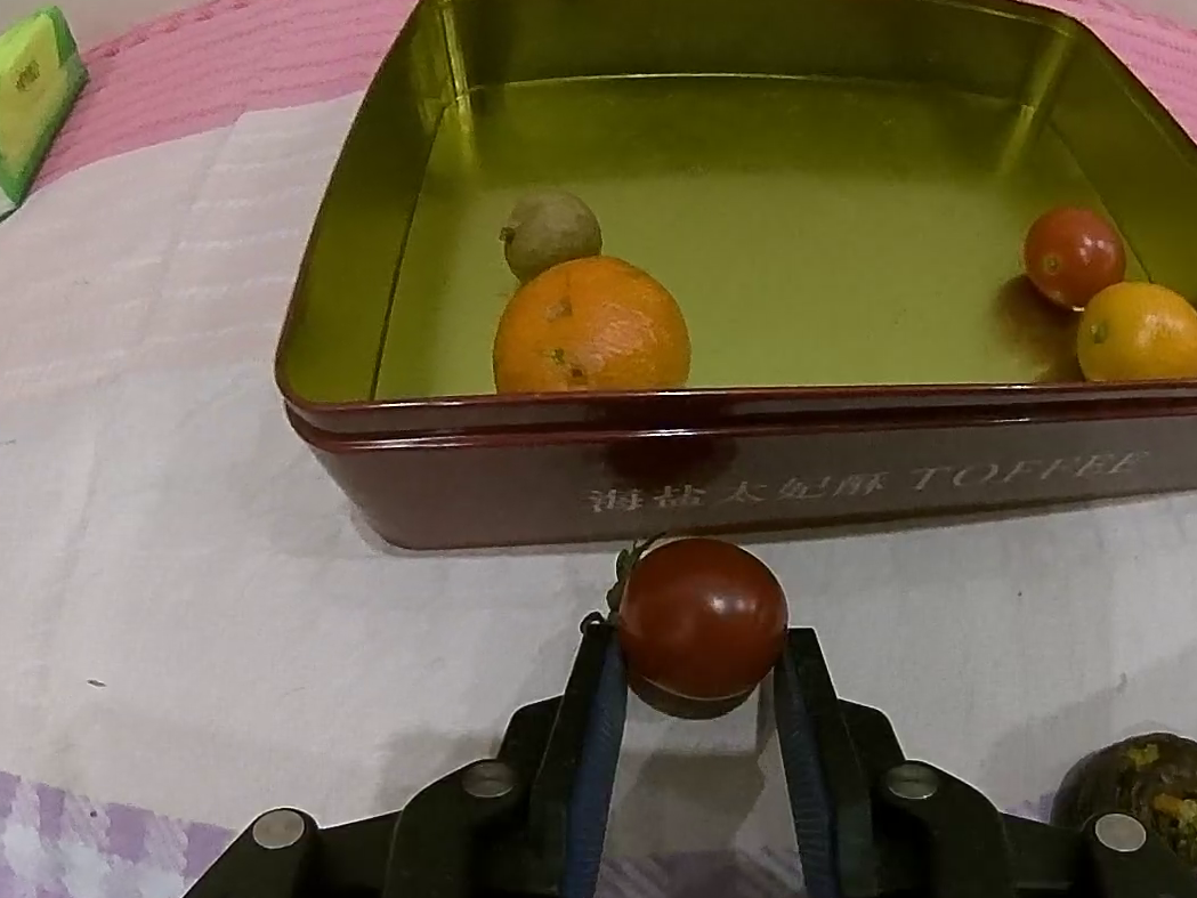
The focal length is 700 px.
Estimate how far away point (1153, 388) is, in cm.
11.1
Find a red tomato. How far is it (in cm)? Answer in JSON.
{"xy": [1069, 249], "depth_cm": 16.7}
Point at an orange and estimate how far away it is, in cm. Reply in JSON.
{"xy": [588, 326], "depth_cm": 12.8}
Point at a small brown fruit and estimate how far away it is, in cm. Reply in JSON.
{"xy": [550, 228], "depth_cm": 15.7}
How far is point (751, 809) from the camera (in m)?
0.12
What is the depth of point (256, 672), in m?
0.12
